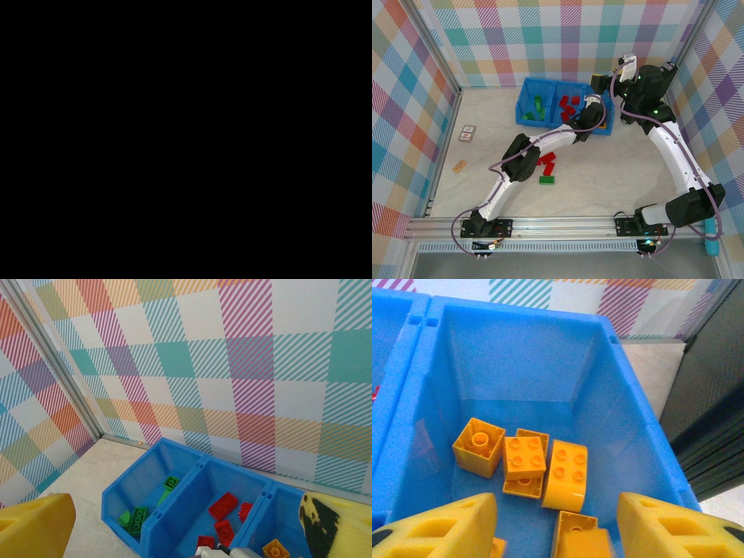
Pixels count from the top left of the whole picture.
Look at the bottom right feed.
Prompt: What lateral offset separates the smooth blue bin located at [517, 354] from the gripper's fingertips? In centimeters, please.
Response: left 3.7 centimeters

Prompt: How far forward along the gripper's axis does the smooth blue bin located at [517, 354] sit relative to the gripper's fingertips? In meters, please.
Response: 0.164 meters

